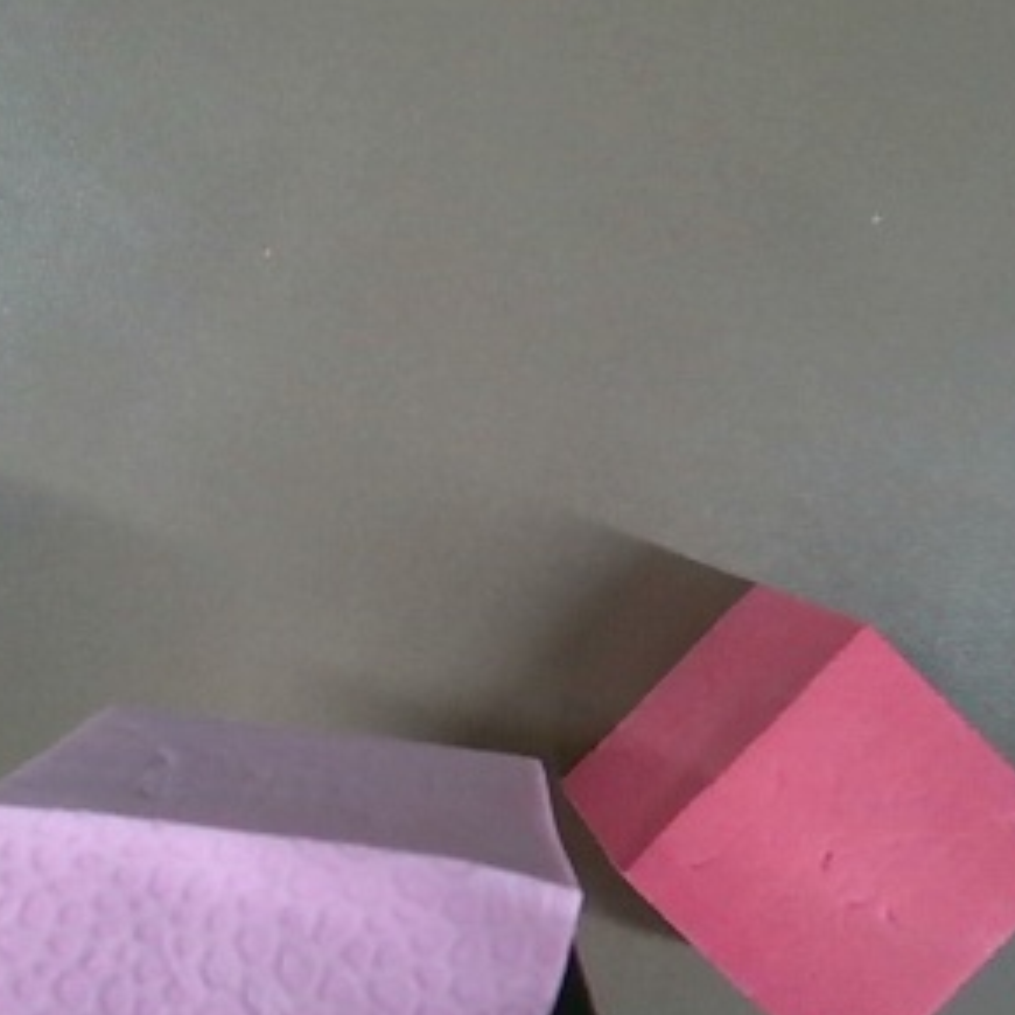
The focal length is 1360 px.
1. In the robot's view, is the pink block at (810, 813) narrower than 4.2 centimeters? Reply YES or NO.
NO.
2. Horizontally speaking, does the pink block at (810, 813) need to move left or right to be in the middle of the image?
Left.
